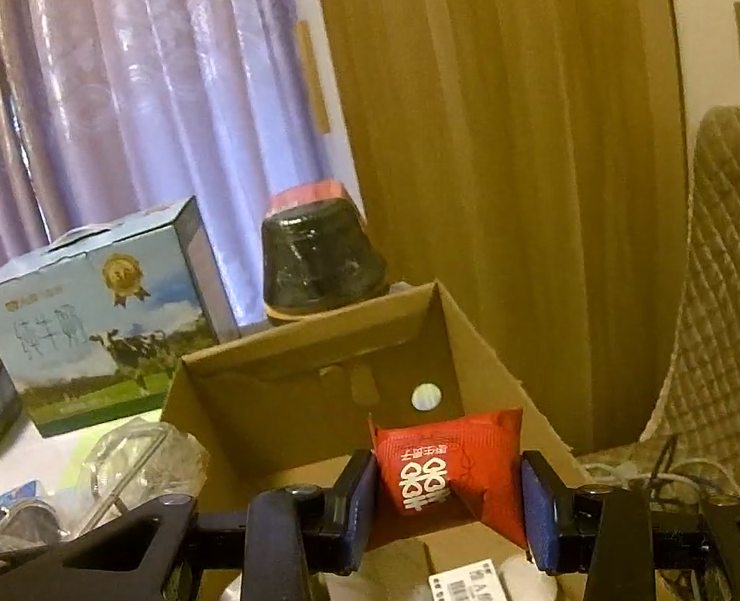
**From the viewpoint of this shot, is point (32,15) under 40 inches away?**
no

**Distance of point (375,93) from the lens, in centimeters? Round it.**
70 centimeters

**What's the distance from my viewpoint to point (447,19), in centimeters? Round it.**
68 centimeters

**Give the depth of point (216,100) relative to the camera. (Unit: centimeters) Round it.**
142 centimeters

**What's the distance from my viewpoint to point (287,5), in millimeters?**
1347 millimeters

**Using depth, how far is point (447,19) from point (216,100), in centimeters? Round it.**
91 centimeters

